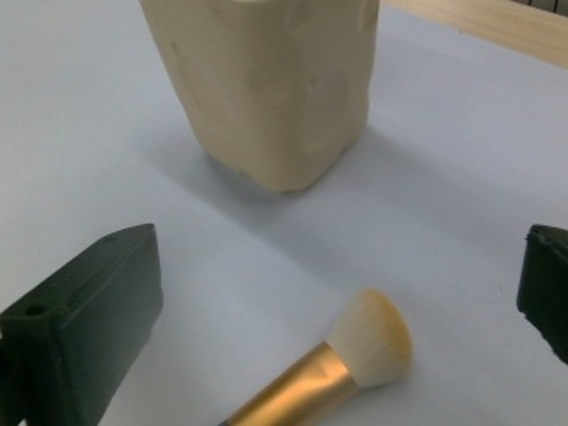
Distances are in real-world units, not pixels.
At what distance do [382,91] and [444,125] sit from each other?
46 millimetres

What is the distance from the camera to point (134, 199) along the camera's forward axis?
0.22 metres

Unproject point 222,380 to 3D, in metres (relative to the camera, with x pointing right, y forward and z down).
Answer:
(-0.025, 0.158, 0.068)

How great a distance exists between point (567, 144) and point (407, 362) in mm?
157

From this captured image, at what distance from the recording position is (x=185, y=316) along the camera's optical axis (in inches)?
6.90

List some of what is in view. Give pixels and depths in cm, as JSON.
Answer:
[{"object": "cream cup", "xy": [270, 84], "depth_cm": 14.3}]

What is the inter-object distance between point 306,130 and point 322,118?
0.01 m

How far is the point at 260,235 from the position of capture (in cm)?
19.4

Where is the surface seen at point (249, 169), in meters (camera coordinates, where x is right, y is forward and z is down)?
(-0.017, 0.200, -0.022)

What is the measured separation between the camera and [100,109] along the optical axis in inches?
10.38

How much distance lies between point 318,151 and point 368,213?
0.04 metres

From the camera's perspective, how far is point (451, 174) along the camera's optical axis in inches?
7.90

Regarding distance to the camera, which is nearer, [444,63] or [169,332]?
[169,332]

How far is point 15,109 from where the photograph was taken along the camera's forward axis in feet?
0.90

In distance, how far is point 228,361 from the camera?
0.16 metres

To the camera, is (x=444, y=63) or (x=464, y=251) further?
(x=444, y=63)

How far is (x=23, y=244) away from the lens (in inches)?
8.21

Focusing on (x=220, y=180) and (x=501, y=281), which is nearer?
(x=501, y=281)
